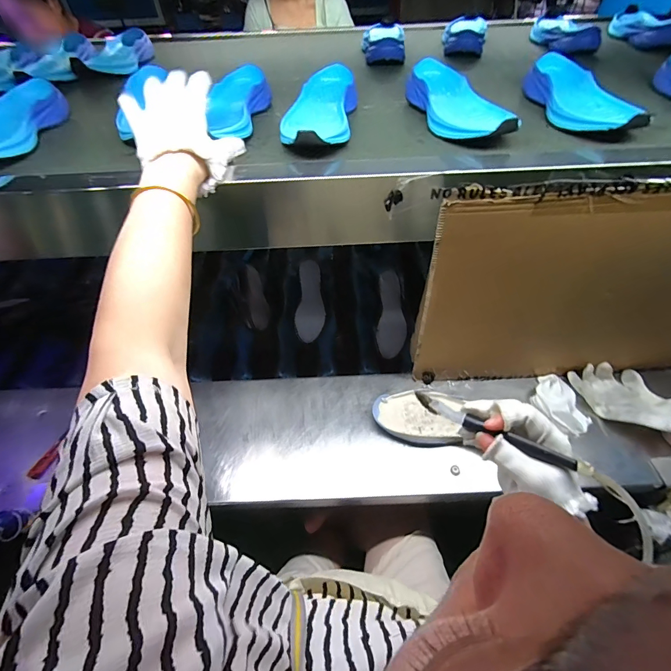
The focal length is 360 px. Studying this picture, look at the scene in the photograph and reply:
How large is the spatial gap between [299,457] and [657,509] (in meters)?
0.63

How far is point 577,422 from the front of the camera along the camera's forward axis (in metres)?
0.65

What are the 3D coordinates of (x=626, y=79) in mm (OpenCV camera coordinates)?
(519, -457, 635)

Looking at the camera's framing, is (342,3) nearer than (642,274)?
No

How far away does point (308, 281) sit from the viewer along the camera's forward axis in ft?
2.92

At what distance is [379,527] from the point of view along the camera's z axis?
0.75m

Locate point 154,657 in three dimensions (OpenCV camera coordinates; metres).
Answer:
(-0.060, 0.106, 0.117)

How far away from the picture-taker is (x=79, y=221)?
0.54m

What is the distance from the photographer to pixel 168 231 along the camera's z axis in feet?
1.00

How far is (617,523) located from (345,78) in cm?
89.6

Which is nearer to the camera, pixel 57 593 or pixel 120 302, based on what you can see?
pixel 57 593

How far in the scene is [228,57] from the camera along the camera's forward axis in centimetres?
78.4

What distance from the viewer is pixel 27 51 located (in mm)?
789

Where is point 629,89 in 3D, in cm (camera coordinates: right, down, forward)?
(50.9, -42.6, 61.7)

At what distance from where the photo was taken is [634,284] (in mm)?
702

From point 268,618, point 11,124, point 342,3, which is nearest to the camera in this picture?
point 268,618

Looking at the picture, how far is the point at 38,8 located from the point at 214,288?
1194 millimetres

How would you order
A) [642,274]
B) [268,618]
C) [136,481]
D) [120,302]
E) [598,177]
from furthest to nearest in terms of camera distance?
[642,274]
[598,177]
[120,302]
[268,618]
[136,481]

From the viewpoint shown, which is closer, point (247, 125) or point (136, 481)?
point (136, 481)

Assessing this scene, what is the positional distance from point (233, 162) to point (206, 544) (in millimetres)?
435

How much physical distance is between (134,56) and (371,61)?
49.7 cm

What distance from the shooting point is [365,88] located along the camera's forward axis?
64.2 centimetres
